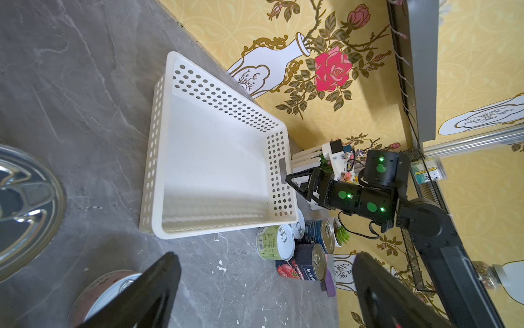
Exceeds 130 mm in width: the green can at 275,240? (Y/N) N
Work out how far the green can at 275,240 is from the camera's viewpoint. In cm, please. 41.4 cm
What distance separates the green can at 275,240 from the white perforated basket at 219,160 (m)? 0.213 m
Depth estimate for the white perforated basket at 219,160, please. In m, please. 0.407 m
